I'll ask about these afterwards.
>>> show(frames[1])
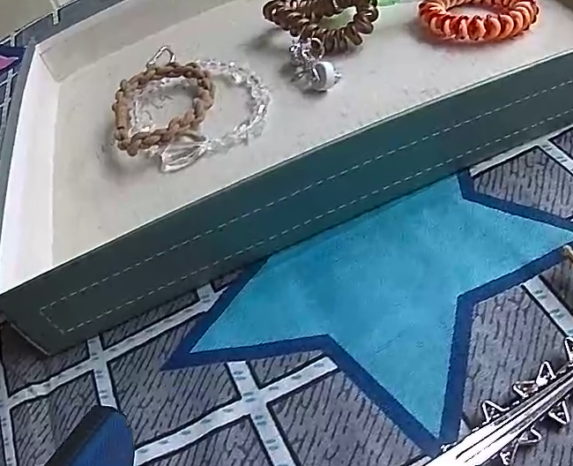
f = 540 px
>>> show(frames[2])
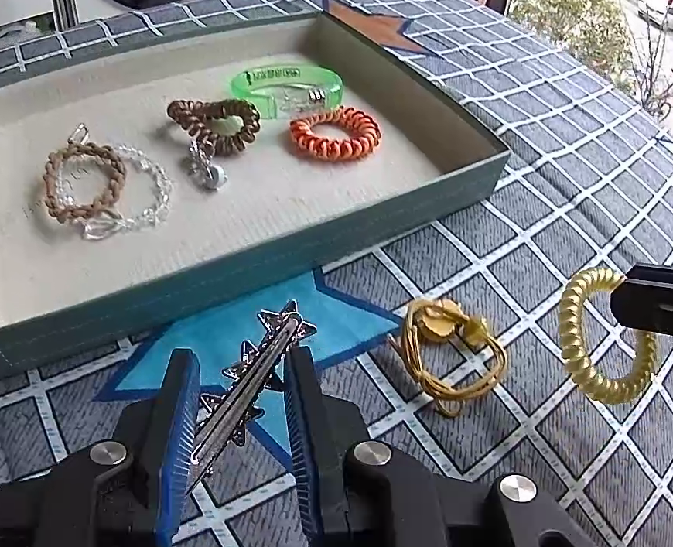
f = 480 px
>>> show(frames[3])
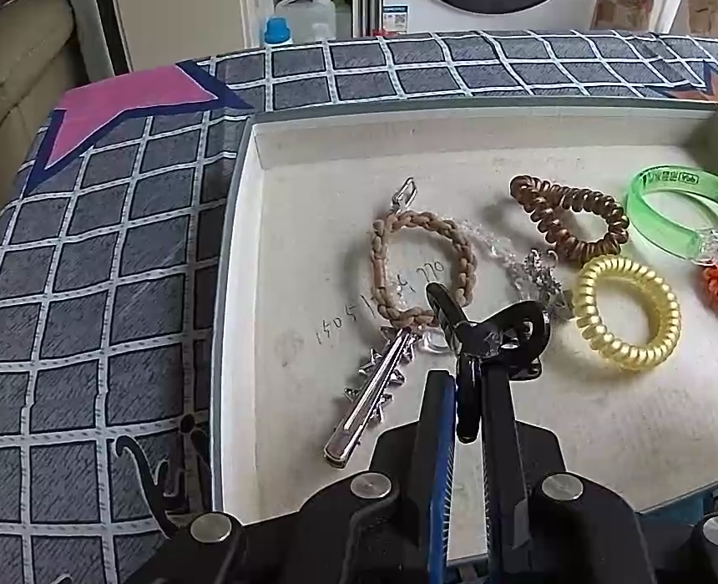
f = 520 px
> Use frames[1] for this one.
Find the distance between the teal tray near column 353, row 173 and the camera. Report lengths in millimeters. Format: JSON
{"value_mm": 164}
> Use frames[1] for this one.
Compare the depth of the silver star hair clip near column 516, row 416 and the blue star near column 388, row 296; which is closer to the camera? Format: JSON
{"value": "silver star hair clip"}
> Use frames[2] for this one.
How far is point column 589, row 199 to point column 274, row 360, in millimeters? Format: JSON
{"value_mm": 273}
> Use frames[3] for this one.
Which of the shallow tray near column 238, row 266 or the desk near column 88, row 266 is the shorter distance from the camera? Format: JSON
{"value": "shallow tray"}
